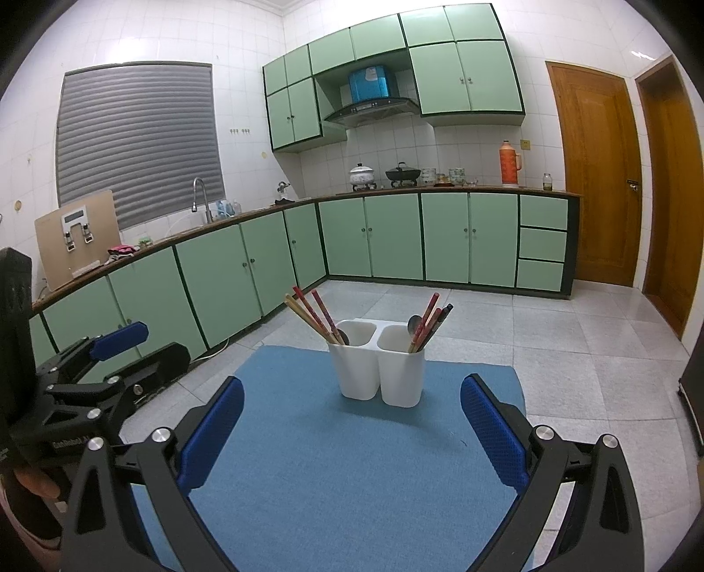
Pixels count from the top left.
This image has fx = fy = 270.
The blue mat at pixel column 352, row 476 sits 307 mm from the camera.
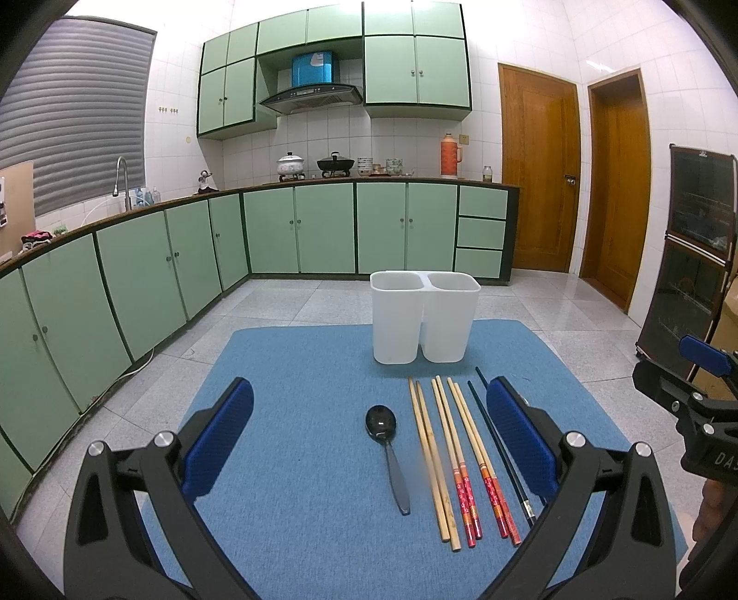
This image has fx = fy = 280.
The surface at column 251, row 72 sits 1622 mm from the camera.
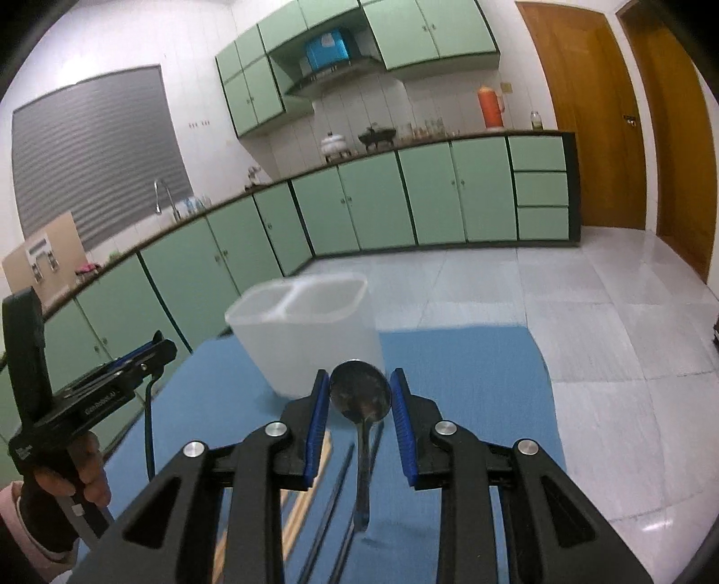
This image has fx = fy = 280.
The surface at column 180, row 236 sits 1288 mm from the camera.
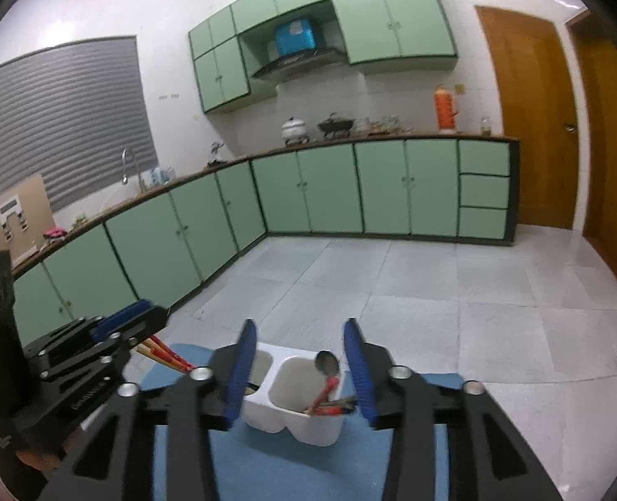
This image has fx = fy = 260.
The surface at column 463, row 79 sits 1449 mm from the camera.
